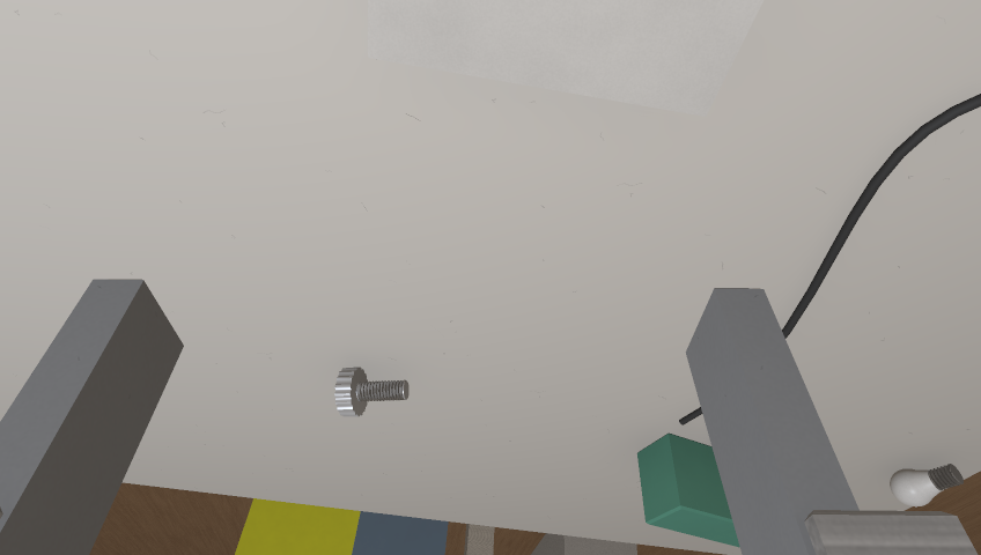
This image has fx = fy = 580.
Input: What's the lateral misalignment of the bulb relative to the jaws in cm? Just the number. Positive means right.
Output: 30.1
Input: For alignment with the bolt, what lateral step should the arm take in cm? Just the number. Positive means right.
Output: -6.4
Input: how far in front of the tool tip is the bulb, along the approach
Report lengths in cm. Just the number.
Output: 9.1
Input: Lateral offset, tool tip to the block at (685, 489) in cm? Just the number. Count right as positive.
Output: 13.3
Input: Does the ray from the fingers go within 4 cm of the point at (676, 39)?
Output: nope
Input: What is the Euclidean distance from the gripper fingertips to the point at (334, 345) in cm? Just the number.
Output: 23.4
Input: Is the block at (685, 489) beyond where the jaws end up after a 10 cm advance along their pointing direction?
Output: nope
